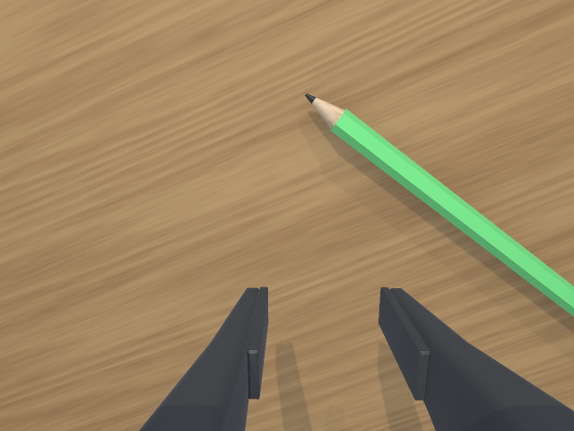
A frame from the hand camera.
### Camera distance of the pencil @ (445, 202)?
11.1 centimetres.

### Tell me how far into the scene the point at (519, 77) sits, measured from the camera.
11.0 centimetres.

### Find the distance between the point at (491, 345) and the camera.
13.1 centimetres.

